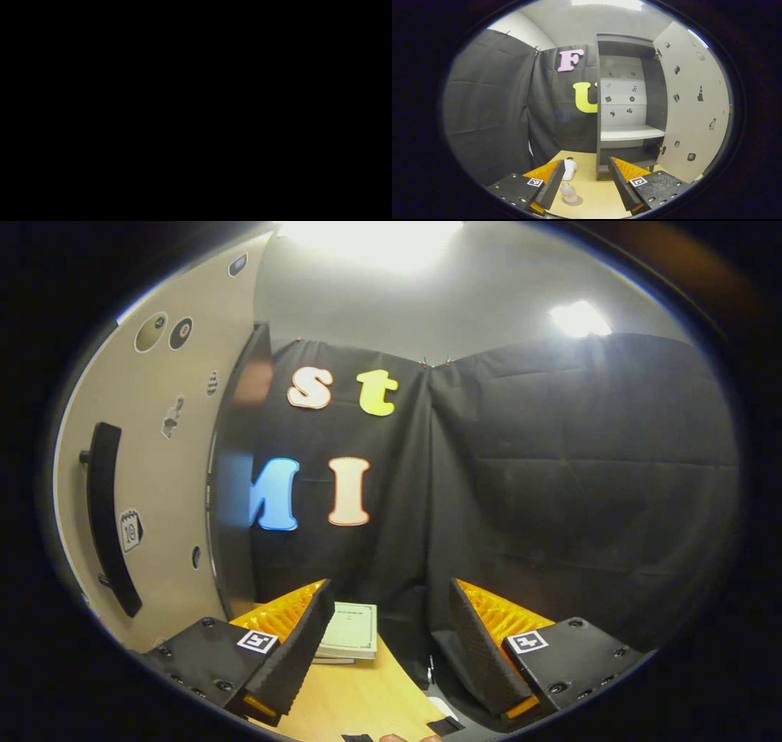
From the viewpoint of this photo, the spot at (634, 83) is 0.660 m away.
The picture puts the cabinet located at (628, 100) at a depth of 0.674 m.
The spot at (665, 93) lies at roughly 0.390 m from the camera.
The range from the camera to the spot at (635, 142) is 0.674 m.
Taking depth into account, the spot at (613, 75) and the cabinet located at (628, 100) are 0.245 m apart.
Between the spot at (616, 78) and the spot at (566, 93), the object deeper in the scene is the spot at (566, 93).
